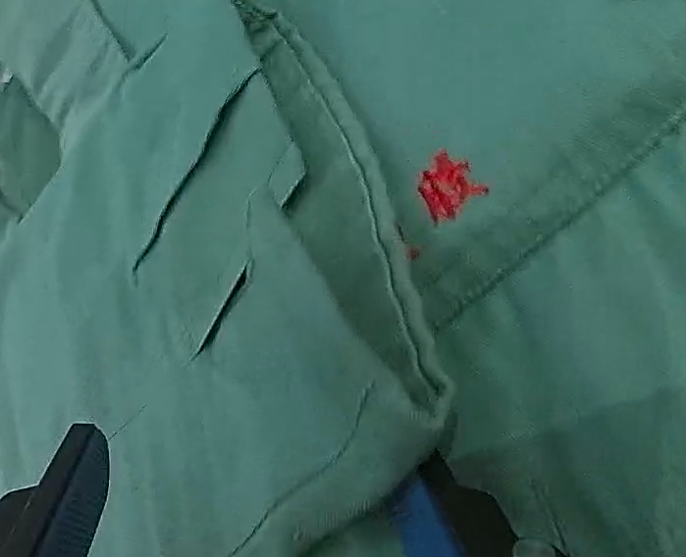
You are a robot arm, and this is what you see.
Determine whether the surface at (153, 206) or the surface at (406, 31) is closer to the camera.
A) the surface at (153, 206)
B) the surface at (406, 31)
B

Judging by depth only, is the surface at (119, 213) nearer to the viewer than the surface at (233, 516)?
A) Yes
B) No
B

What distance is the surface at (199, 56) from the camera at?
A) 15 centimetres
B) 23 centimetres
A

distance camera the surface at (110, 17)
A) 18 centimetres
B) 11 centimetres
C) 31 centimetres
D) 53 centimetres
A

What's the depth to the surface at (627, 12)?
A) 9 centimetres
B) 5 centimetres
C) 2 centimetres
A

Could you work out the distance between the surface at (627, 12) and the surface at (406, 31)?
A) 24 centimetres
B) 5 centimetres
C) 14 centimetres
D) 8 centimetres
B

